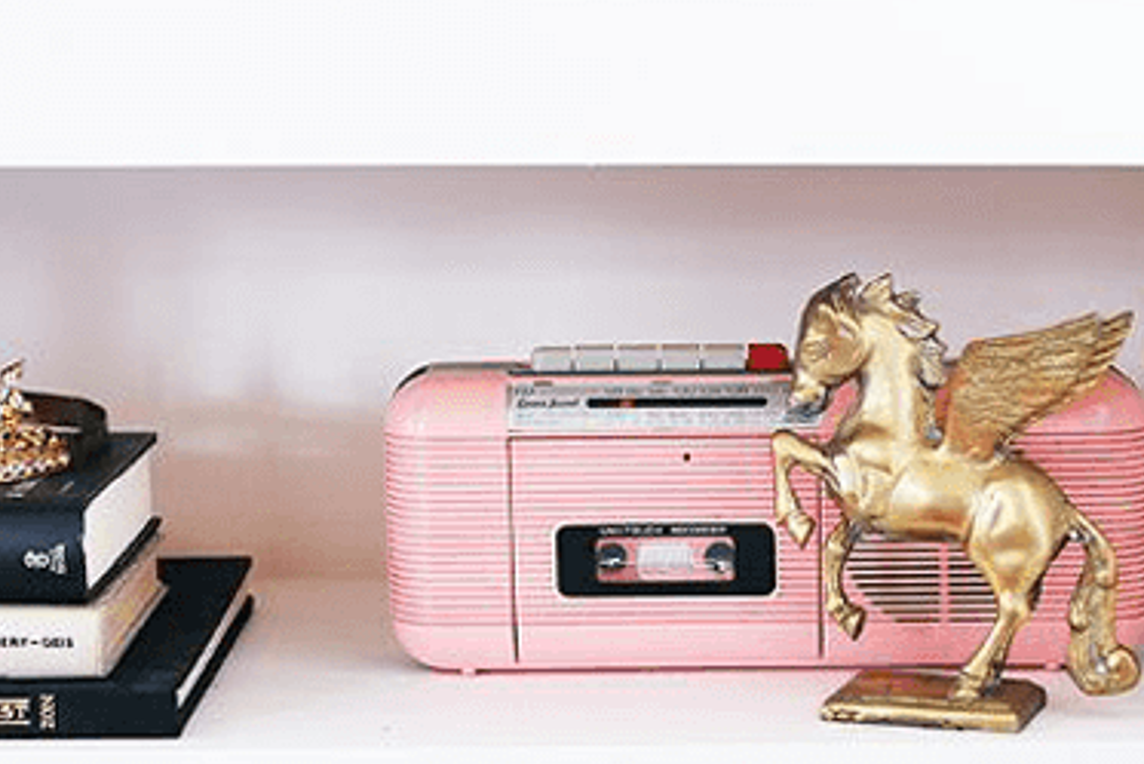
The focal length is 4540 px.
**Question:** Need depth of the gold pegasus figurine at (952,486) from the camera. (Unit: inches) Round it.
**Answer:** The camera is separated from the gold pegasus figurine at (952,486) by 73 in.

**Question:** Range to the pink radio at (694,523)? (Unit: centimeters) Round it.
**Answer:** The z-distance from the camera to the pink radio at (694,523) is 191 cm.

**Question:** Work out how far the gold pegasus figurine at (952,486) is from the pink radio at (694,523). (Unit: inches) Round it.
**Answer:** Measured in 3D, the distance from the gold pegasus figurine at (952,486) to the pink radio at (694,523) is 5 in.

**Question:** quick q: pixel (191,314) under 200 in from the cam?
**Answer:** yes

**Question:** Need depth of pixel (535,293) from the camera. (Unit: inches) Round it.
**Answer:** Pixel (535,293) has a depth from the camera of 84 in.

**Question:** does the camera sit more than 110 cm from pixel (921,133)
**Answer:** yes

